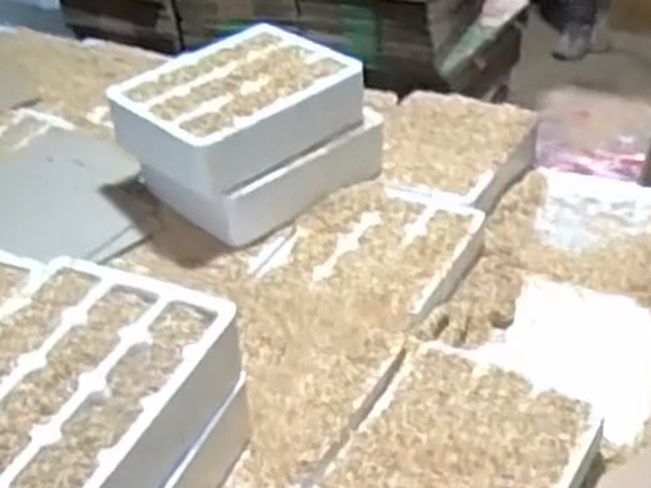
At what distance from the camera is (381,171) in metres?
1.205

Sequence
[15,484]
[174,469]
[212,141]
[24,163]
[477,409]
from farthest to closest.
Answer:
[24,163], [212,141], [477,409], [174,469], [15,484]

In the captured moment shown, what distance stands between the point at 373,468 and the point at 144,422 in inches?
8.57

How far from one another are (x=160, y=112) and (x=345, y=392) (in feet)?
1.224

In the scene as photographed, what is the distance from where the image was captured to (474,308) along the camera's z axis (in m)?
1.074

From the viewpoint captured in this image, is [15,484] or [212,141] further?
[212,141]

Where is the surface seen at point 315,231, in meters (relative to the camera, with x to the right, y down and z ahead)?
(-0.012, -0.014, 1.116)

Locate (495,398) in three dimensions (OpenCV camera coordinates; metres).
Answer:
(0.153, 0.140, 0.887)

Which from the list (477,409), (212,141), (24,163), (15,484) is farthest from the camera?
(24,163)

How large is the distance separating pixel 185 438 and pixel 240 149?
38.5cm

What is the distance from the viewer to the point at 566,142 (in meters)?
2.673

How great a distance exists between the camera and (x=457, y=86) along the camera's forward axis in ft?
6.311

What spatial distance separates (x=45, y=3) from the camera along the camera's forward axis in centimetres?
272.0

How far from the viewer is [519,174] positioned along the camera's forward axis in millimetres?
1285

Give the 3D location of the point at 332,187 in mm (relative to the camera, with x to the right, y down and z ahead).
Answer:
(8, -65, 1152)

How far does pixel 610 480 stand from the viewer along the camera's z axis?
89.0 centimetres

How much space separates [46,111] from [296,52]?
0.417 metres

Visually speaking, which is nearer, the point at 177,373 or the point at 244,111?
the point at 177,373

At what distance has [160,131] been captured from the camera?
104.1 centimetres

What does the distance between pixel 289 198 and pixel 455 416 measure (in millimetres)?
354

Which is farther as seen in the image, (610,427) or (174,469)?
(610,427)

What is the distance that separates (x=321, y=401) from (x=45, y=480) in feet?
0.987

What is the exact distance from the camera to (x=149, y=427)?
2.316 ft
